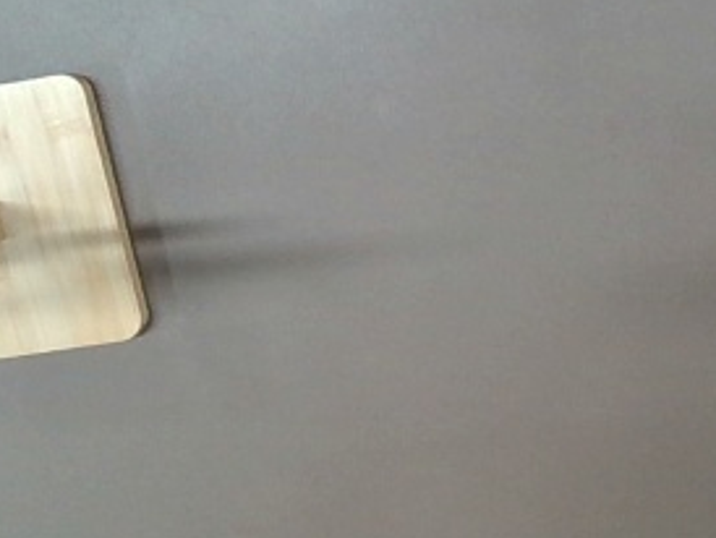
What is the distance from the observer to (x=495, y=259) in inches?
23.78

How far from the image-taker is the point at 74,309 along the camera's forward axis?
0.644m

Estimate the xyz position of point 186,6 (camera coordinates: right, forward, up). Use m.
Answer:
(-0.095, 0.601, 0.150)

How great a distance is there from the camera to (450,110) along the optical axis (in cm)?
58.8

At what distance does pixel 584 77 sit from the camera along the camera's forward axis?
571mm

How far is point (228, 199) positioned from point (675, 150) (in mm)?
266

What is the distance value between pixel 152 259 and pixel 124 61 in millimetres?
118

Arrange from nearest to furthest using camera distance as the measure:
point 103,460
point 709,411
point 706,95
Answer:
point 706,95 < point 709,411 < point 103,460

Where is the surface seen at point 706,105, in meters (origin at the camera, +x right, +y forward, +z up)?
(0.201, 0.562, 0.095)

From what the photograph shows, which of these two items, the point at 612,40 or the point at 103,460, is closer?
the point at 612,40

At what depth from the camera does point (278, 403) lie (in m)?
0.649

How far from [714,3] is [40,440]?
493mm

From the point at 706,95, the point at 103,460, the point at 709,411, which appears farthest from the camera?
the point at 103,460

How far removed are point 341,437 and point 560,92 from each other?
254mm

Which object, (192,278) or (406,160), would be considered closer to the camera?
(406,160)

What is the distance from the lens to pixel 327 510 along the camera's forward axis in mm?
660

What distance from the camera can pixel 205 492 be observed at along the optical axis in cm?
67.1

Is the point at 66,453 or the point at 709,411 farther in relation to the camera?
the point at 66,453

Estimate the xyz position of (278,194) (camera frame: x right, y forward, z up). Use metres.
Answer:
(-0.045, 0.618, 0.044)

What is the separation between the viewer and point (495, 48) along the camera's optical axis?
1.890 feet

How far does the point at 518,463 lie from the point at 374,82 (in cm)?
25.1

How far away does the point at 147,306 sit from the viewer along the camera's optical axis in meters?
0.648

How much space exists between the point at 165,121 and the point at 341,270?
0.134m
